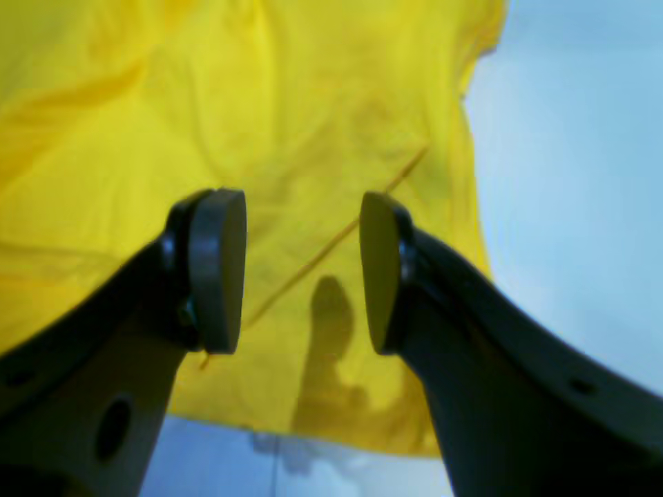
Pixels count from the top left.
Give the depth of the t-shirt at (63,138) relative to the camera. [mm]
295
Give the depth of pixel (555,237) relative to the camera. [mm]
215
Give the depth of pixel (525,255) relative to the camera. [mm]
217
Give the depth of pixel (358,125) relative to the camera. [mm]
243
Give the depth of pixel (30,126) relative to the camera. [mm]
302
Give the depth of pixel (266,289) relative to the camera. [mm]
243
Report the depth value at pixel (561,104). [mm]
222
